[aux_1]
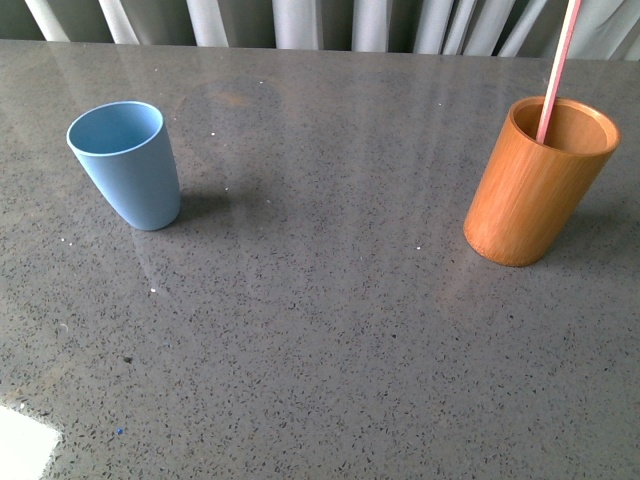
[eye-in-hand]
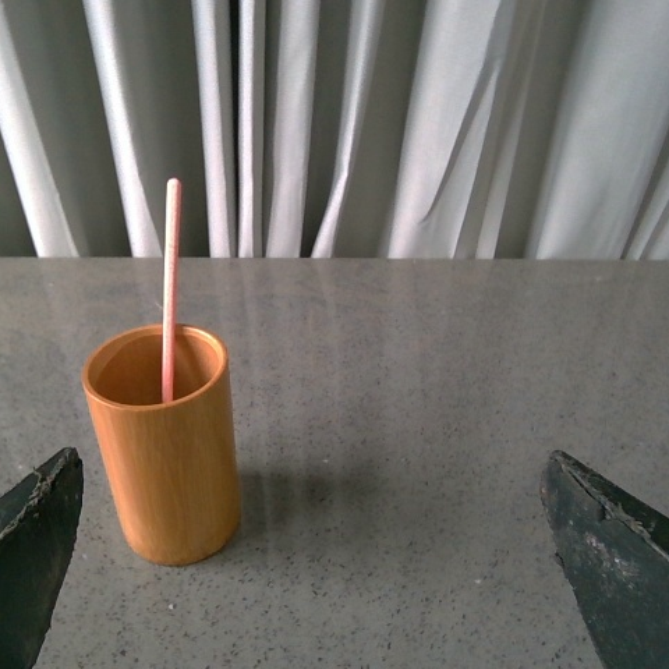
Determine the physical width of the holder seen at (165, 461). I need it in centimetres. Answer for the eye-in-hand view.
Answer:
7.4 cm
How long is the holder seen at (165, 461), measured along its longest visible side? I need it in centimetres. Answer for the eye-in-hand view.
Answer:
15.0 cm
